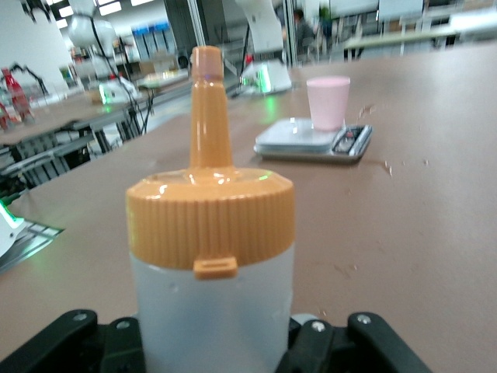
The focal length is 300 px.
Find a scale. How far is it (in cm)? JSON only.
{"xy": [314, 140], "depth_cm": 52.6}
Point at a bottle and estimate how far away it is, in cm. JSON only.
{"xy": [212, 265], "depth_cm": 6.8}
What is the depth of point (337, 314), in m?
0.253
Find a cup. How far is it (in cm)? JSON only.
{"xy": [328, 102], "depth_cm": 52.3}
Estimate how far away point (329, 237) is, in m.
0.345
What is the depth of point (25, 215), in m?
0.534
